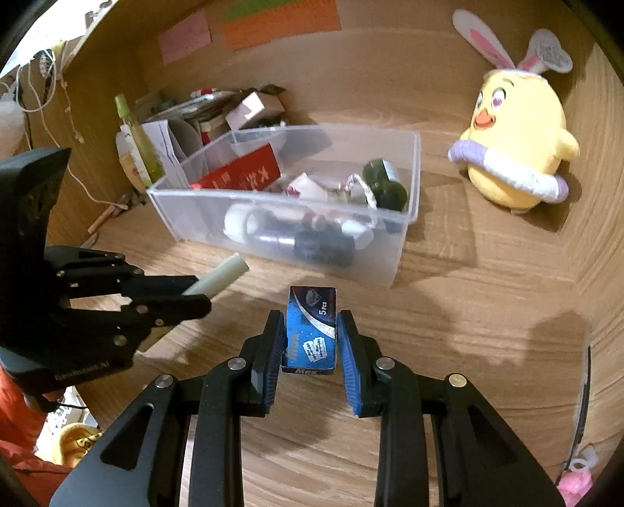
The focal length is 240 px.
distance point (259, 294) and the blue box at (311, 332)
(in cm) 9.0
The blue box at (311, 332) vs point (260, 218): is the first one farther from the camera? no
What distance is point (507, 331) from the camera at in cm? 13.1
If I'm looking through this camera, how far away is point (406, 261) in cm? 19.7
Point (227, 364) to point (323, 448), how far in cm? 8.9
How much deeper does point (475, 271) sit in the image than point (323, 448) in cm? 6.6
